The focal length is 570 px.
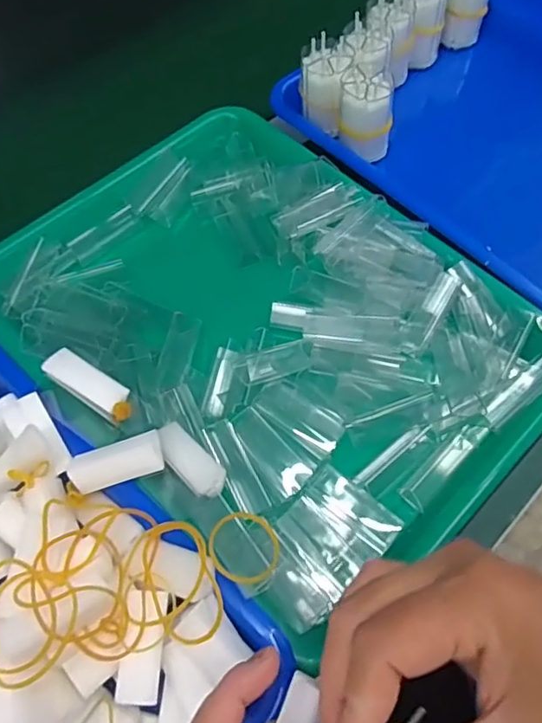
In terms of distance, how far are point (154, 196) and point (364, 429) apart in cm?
23.5

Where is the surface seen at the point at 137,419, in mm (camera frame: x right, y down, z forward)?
(-74, 32, 325)

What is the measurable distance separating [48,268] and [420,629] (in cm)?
32.6

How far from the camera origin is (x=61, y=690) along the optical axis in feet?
0.840

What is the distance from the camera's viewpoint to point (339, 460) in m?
0.325

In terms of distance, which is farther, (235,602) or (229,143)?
(229,143)

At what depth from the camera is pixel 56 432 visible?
31.7 cm

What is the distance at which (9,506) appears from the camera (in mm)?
304

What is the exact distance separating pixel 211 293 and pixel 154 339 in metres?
0.061

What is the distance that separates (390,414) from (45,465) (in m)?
0.193

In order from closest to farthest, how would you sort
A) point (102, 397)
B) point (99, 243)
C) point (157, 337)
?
point (102, 397), point (157, 337), point (99, 243)

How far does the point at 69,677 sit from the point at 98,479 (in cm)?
8.8

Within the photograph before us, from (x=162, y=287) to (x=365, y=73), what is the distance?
0.692ft

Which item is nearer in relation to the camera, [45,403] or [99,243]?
[45,403]

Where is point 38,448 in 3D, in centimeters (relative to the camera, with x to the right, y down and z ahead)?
(-11.7, 4.4, 29.7)

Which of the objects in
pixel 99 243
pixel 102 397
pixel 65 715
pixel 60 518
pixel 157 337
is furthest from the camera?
pixel 99 243

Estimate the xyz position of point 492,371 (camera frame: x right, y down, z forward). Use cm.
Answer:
(13.4, 0.5, 33.8)

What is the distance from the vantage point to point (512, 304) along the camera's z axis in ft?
1.161

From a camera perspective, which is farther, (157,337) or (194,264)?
(194,264)

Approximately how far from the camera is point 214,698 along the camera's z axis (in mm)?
205

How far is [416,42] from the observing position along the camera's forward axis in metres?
0.460

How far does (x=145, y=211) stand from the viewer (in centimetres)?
42.4

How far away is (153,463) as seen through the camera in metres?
0.293
